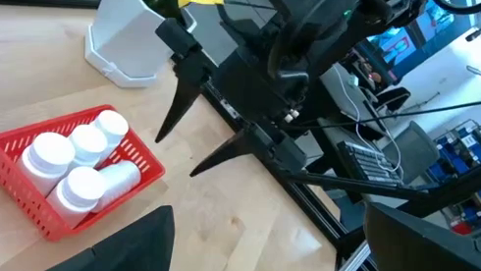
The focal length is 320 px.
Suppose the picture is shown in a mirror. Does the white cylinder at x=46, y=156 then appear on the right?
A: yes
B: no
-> A
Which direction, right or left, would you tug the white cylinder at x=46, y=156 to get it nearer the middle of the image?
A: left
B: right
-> B
